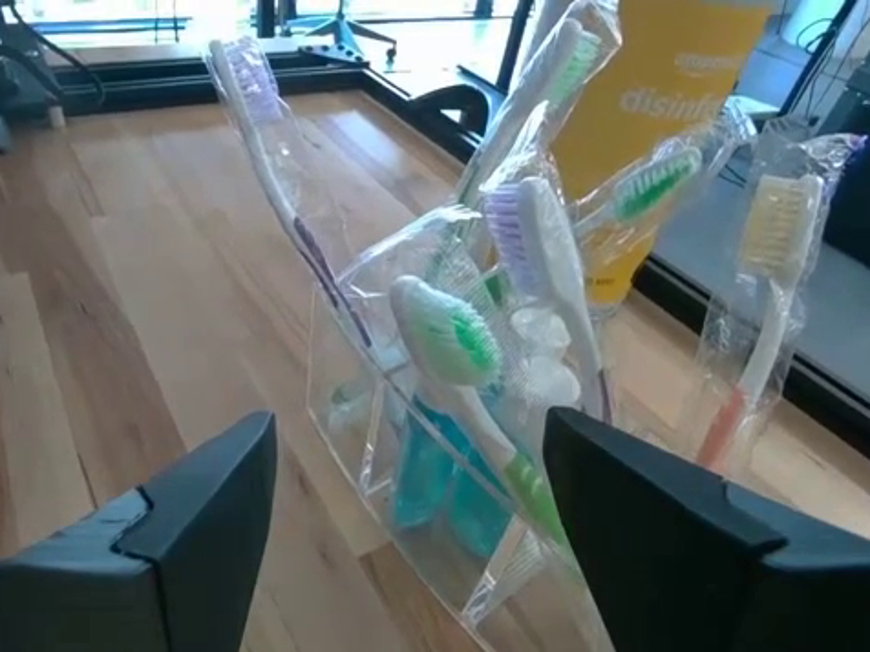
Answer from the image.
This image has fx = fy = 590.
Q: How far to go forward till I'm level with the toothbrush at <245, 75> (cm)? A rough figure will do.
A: 11
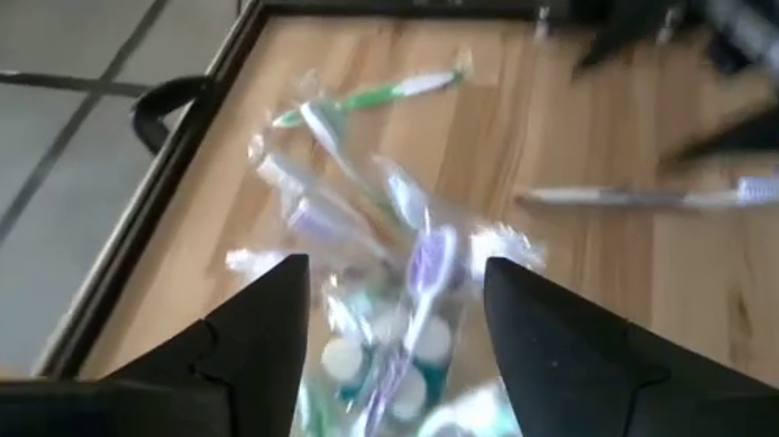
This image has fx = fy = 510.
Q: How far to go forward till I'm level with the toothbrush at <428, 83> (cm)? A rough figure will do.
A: 40
